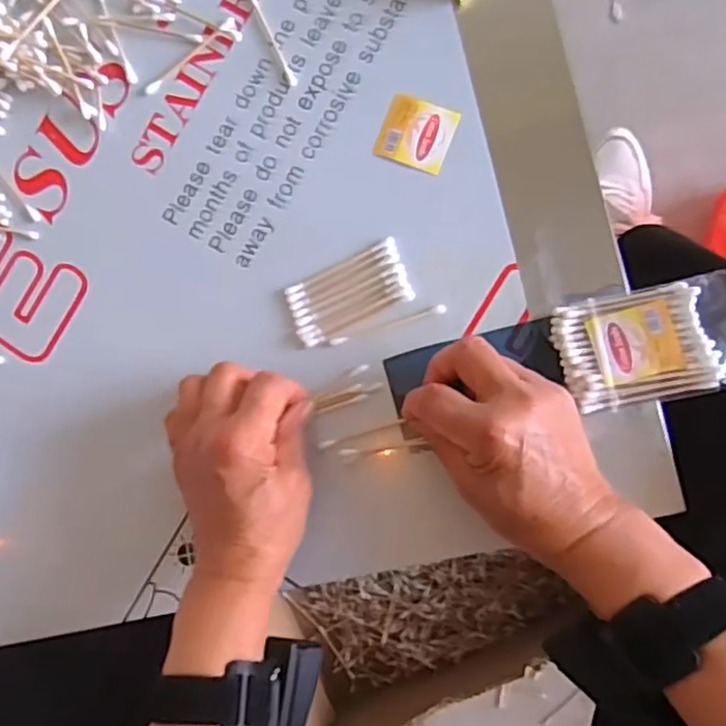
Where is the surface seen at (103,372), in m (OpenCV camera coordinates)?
(-0.172, 0.006, 0.443)

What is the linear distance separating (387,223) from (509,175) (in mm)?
77

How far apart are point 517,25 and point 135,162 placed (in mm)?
253

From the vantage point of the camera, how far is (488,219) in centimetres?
41.3

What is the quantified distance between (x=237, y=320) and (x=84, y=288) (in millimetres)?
109

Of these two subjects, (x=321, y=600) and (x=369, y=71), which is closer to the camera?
(x=369, y=71)

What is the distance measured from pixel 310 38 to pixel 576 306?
0.770ft

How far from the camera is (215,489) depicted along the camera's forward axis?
352 mm

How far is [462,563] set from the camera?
783 mm

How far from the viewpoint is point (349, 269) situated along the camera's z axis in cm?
41.8

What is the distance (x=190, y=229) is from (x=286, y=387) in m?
0.131

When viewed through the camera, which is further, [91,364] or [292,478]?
[91,364]

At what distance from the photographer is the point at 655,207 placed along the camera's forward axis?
2.736ft

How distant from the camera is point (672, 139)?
2.794 feet

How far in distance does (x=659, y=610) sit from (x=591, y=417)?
4.53 inches

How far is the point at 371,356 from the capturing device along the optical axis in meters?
0.413

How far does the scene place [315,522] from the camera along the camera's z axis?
42.5cm

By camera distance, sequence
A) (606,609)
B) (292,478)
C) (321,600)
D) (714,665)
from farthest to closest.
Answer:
(321,600) > (292,478) > (606,609) > (714,665)

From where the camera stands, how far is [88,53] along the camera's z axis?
0.446 meters

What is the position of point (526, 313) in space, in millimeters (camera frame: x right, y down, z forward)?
(96, -29, 403)

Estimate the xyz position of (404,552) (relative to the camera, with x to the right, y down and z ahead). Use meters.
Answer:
(0.026, 0.121, 0.431)

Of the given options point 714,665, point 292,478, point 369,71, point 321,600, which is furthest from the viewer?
point 321,600

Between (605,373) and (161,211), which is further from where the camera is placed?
(161,211)
